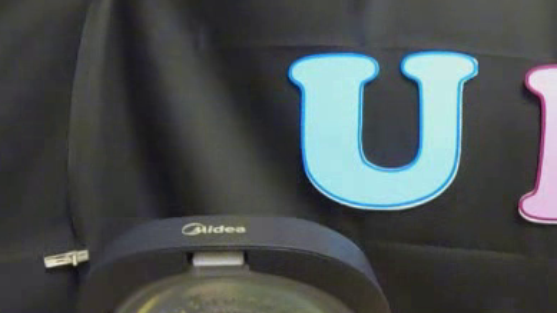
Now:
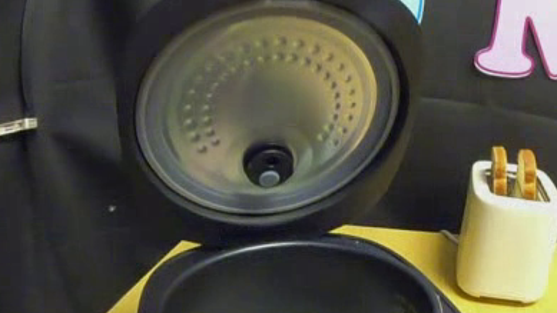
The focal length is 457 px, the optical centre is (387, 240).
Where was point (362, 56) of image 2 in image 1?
[319, 312]
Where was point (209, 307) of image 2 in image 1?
out of view
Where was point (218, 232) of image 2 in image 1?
out of view
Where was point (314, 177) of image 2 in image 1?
out of view
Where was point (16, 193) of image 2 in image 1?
out of view
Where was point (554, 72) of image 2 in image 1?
out of view
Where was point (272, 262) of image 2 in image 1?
out of view
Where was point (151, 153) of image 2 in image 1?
out of view
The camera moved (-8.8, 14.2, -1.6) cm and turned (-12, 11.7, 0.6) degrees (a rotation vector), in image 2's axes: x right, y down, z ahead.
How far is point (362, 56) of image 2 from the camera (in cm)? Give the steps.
Same point in image 1: (319, 312)
Lens distortion: too large to triangulate
Depth by eye ≈ 30.7 cm
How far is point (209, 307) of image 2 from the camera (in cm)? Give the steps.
Same point in image 1: out of view, so can't triangulate
Depth by eye ≈ 34.6 cm
